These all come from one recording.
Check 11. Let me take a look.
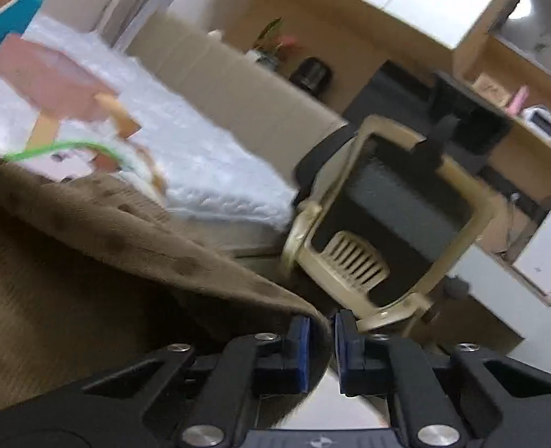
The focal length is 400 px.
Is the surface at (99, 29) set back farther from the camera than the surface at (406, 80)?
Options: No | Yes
Yes
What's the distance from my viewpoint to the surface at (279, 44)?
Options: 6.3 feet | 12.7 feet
6.3 feet
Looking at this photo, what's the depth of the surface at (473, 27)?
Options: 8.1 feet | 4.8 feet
4.8 feet
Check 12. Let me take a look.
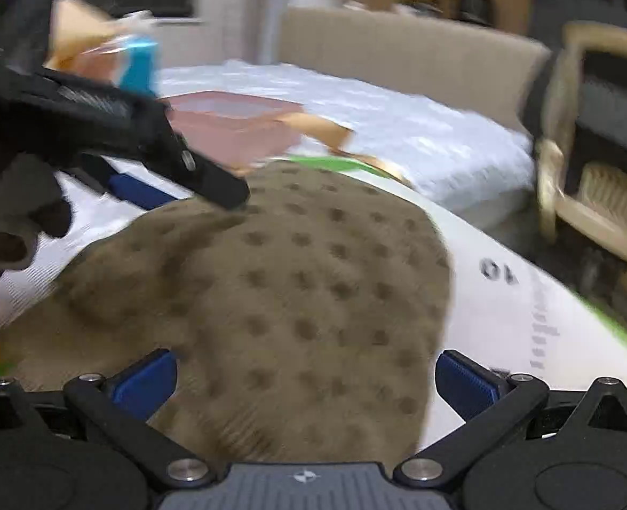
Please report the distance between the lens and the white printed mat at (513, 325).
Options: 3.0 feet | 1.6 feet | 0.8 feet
0.8 feet
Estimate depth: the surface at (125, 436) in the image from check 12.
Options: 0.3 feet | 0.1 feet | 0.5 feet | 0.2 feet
0.2 feet
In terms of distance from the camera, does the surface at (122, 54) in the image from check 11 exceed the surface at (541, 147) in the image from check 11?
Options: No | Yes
Yes
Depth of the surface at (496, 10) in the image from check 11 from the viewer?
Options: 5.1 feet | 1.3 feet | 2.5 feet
5.1 feet
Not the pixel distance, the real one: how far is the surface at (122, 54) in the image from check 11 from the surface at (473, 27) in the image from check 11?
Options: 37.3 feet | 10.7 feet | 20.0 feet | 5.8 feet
5.8 feet
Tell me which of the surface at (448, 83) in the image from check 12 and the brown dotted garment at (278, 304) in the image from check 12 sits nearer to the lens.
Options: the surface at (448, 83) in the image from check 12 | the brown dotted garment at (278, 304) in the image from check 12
the brown dotted garment at (278, 304) in the image from check 12
